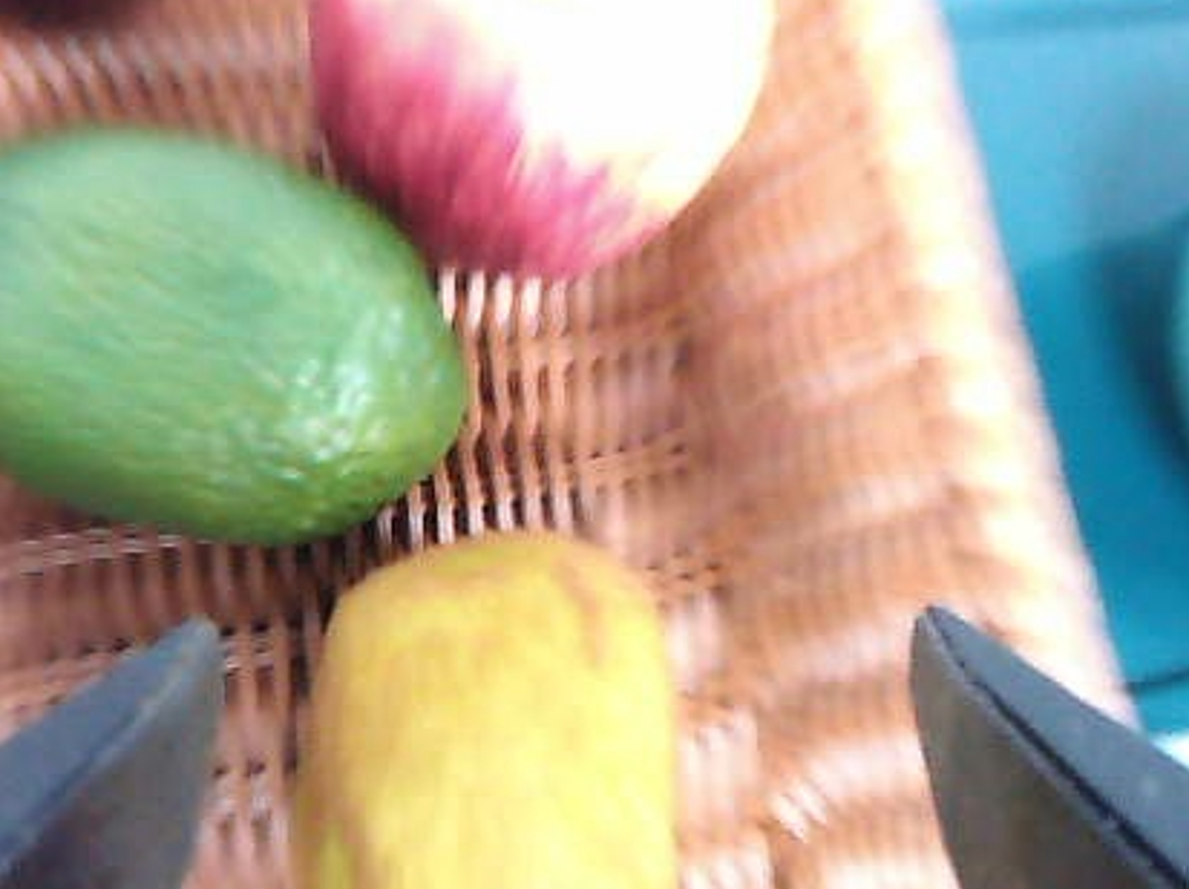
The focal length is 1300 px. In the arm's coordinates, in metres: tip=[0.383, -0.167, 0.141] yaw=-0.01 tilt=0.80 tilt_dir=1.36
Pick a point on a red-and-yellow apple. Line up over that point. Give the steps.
Red-and-yellow apple: pixel (536, 24)
Where the gripper would land: (502, 729)
Error right in the image ≈ -0.001 m
Error up in the image ≈ 0.091 m
Image right, in the arm's axes = (cos(yaw), sin(yaw)) = (cos(-0.01), sin(-0.01)) = (1.000, -0.010)
Image up, in the arm's axes = (-sin(yaw), cos(yaw)) = (0.010, 1.000)
Move = error right * image right + error up * image up = -0.001 * (1.000, -0.010) + 0.091 * (0.010, 1.000) = (0.000, 0.091) m
Target = tip + move = (0.383, -0.167) + (0.000, 0.091) = (0.383, -0.076) m
Distance to move = sqrt(0.000^2 + 0.091^2) = 0.091 m
Lined up to begin with (within 0.02 m)? 0.091 >= 0.02, so no
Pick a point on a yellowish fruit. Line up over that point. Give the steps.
Yellowish fruit: pixel (485, 772)
Where the gripper would land: (502, 729)
Error right in the image ≈ -0.002 m
Error up in the image ≈ -0.005 m
Image right, in the arm's axes = (cos(yaw), sin(yaw)) = (cos(-0.01), sin(-0.01)) = (1.000, -0.010)
Image up, in the arm's axes = (-sin(yaw), cos(yaw)) = (0.010, 1.000)
Move = error right * image right + error up * image up = -0.002 * (1.000, -0.010) + (-0.005) * (0.010, 1.000) = (-0.002, -0.005) m
Target = tip + move = (0.383, -0.167) + (-0.002, -0.005) = (0.381, -0.172) m
Distance to move = sqrt((-0.002)^2 + (-0.005)^2) = 0.005 m
Lined up to begin with (within 0.02 m)? 0.005 < 0.02, so yes
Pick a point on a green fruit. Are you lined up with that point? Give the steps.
Green fruit: pixel (179, 340)
Where the gripper would land: (502, 729)
Error right in the image ≈ -0.045 m
Error up in the image ≈ 0.050 m
Image right, in the arm's axes = (cos(yaw), sin(yaw)) = (cos(-0.01), sin(-0.01)) = (1.000, -0.010)
Image up, in the arm's axes = (-sin(yaw), cos(yaw)) = (0.010, 1.000)
Move = error right * image right + error up * image up = -0.045 * (1.000, -0.010) + 0.050 * (0.010, 1.000) = (-0.044, 0.050) m
Target = tip + move = (0.383, -0.167) + (-0.044, 0.050) = (0.339, -0.117) m
Distance to move = sqrt((-0.044)^2 + 0.050^2) = 0.067 m
Lined up (within 0.02 m)? 0.067 >= 0.02, so no
